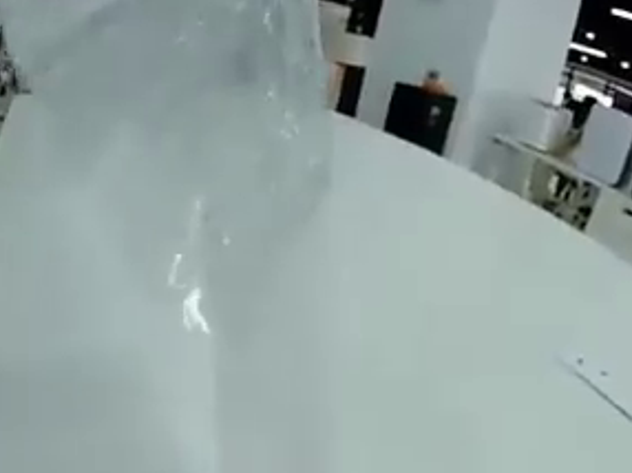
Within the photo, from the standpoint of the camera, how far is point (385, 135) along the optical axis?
1.519 meters

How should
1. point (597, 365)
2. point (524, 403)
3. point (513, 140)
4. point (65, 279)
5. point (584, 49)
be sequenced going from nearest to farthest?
point (524, 403) < point (65, 279) < point (597, 365) < point (513, 140) < point (584, 49)

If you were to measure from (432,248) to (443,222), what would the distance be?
0.478 ft

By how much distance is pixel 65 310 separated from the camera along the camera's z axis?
15.18 inches

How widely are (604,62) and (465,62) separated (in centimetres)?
393.5

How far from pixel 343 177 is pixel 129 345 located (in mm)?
644

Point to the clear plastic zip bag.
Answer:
(182, 109)

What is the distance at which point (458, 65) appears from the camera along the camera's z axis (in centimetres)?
270.7

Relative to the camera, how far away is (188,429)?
29.8 cm

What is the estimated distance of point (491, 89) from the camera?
267.2 cm

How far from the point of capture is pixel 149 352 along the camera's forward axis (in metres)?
0.364

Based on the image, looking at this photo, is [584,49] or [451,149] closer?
[451,149]

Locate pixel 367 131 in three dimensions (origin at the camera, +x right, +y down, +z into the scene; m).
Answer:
(0.169, -0.349, 1.517)

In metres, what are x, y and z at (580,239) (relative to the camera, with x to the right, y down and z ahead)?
(0.608, -0.008, 0.962)

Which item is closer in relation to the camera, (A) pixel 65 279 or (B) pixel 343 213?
(A) pixel 65 279

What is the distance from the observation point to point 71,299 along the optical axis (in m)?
0.404

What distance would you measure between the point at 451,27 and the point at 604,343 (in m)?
2.705

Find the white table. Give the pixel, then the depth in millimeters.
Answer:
[502, 396], 399 millimeters

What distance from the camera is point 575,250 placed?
0.878 m
